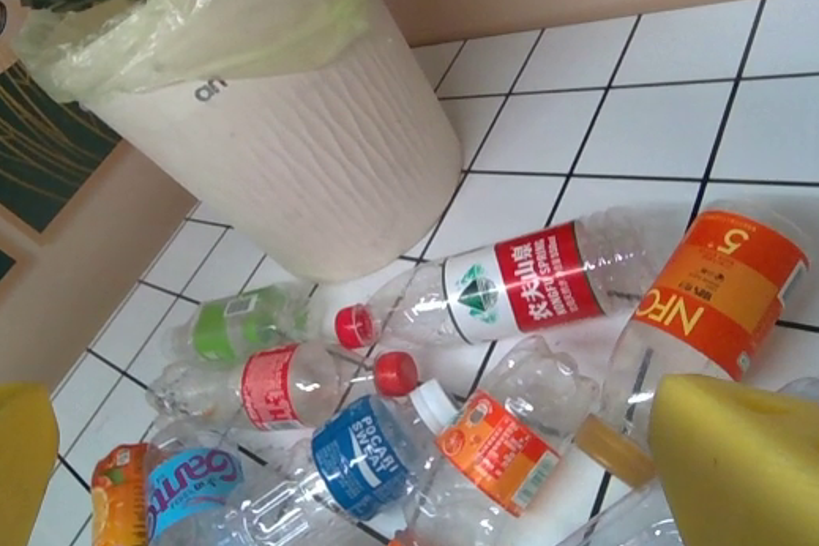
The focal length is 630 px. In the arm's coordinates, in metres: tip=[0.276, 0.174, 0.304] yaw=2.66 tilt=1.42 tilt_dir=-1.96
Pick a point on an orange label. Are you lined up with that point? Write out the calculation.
Orange label: pixel (504, 458)
Going straight down, the gripper lands: below the picture
Offset right in the picture ≈ -0.052 m
Offset up in the picture ≈ 0.123 m
Picture right, in the arm's axes = (cos(yaw), sin(yaw)) = (cos(2.66), sin(2.66)) = (-0.886, 0.463)
Picture up, in the arm's axes = (-sin(yaw), cos(yaw)) = (-0.463, -0.886)
Move = offset right × picture right + offset up × picture up = -0.052 × (-0.886, 0.463) + 0.123 × (-0.463, -0.886) = (-0.011, -0.133) m
Goal = tip + move = (0.276, 0.174) + (-0.011, -0.133) = (0.265, 0.041) m
Distance to move = √((-0.011)² + (-0.133)²) = 0.133 m
Lined up (within 0.02 m)? 0.133 ≥ 0.02, so no
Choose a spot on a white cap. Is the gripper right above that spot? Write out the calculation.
White cap: pixel (430, 400)
Going straight down, the gripper lands: below the picture
Offset right in the picture ≈ -0.090 m
Offset up in the picture ≈ 0.172 m
Picture right, in the arm's axes = (cos(yaw), sin(yaw)) = (cos(2.66), sin(2.66)) = (-0.886, 0.463)
Picture up, in the arm's axes = (-sin(yaw), cos(yaw)) = (-0.463, -0.886)
Move = offset right × picture right + offset up × picture up = -0.090 × (-0.886, 0.463) + 0.172 × (-0.463, -0.886) = (0.000, -0.194) m
Goal = tip + move = (0.276, 0.174) + (0.000, -0.194) = (0.276, -0.020) m
Distance to move = √(0.000² + (-0.194)²) = 0.194 m
Lined up (within 0.02 m)? 0.194 ≥ 0.02, so no
